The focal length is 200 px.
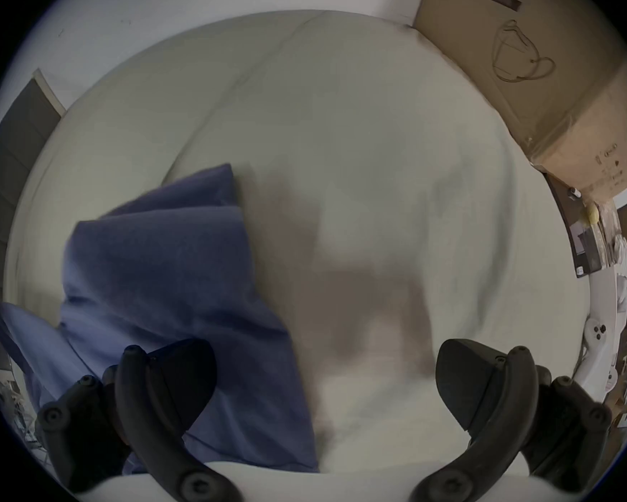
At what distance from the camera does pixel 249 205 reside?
0.095 m

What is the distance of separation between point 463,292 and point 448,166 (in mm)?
84

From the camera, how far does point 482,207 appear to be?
106mm

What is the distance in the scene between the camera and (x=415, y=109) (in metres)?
0.125

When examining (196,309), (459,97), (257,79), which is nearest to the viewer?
(196,309)

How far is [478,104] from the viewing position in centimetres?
14.9

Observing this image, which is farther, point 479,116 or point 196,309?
point 479,116

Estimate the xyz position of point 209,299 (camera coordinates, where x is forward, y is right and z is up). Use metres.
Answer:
(0.071, -0.040, -0.019)

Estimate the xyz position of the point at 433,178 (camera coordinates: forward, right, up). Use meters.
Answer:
(0.107, 0.075, 0.045)

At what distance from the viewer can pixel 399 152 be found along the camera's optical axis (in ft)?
0.361

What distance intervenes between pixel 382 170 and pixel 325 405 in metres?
0.123

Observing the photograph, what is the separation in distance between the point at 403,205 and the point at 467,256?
0.049 metres

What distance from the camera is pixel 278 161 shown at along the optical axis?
10.2 centimetres

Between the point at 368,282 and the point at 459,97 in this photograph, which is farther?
the point at 459,97

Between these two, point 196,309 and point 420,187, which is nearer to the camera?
point 196,309

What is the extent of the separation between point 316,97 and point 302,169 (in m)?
0.069

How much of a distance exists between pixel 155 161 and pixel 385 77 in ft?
0.668

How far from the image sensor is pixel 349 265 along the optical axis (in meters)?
0.090

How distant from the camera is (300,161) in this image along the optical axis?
0.103 m

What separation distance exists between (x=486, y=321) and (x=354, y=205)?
0.104 metres

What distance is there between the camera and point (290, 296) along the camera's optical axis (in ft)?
0.281

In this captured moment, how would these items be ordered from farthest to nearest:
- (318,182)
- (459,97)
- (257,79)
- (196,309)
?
(459,97) → (257,79) → (318,182) → (196,309)

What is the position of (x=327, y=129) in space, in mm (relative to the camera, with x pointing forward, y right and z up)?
(111, 8, 74)
